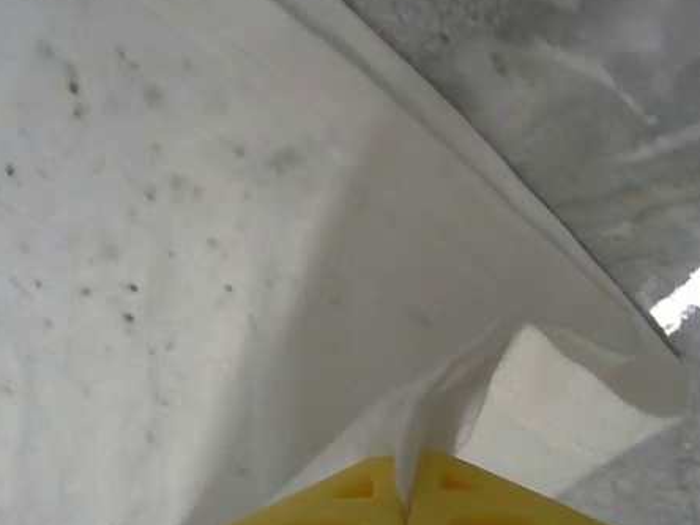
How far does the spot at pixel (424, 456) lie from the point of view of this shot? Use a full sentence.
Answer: Looking through the camera, the spot at pixel (424, 456) is about 92 mm away.
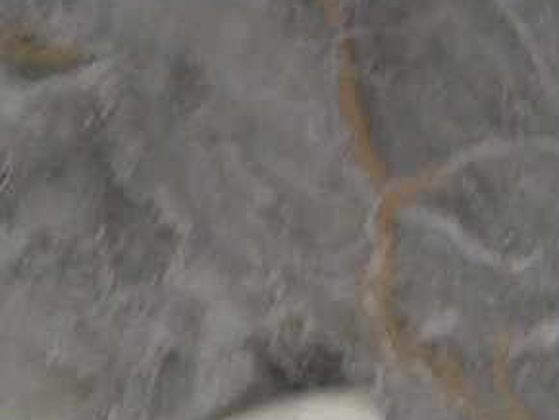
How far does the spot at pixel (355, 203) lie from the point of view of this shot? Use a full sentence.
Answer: Looking through the camera, the spot at pixel (355, 203) is about 130 mm away.
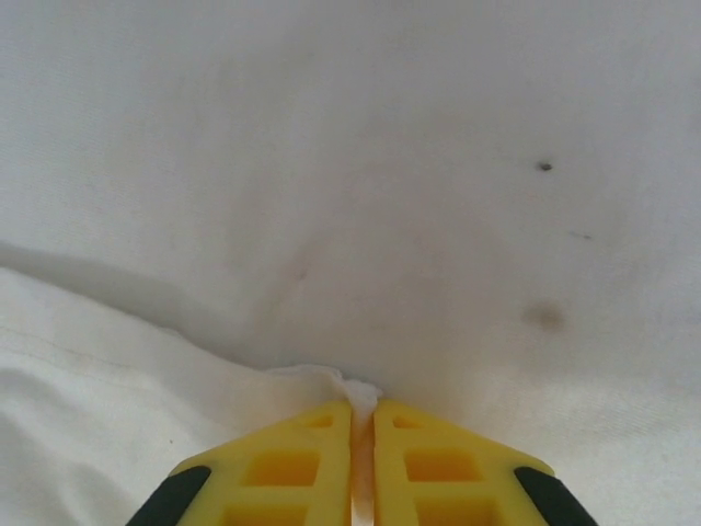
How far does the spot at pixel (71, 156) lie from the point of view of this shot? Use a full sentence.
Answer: Looking through the camera, the spot at pixel (71, 156) is about 88 mm away.
